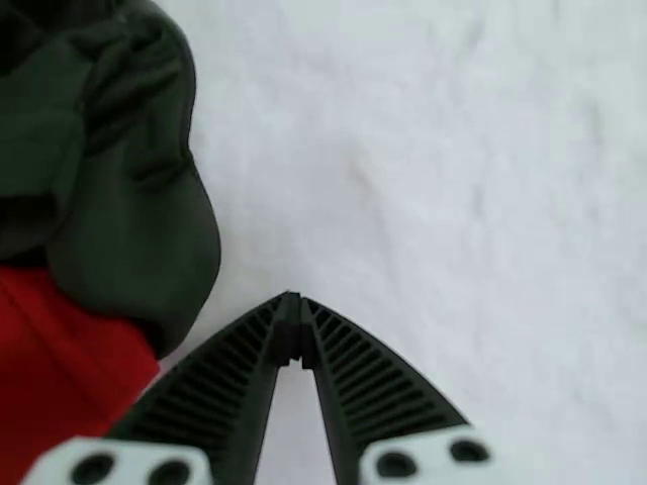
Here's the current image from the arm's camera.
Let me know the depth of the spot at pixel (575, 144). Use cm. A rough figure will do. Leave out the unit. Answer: 11
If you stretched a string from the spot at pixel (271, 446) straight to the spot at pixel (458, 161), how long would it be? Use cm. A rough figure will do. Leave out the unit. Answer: 10
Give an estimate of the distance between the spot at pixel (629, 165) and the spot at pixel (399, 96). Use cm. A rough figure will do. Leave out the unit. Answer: 6
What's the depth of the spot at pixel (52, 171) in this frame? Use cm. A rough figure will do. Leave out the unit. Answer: 8
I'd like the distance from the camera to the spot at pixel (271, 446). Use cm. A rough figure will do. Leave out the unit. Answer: 13
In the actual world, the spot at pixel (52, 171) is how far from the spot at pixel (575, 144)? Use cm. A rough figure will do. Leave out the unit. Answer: 12
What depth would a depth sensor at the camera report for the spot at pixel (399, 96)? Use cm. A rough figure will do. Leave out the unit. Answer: 12
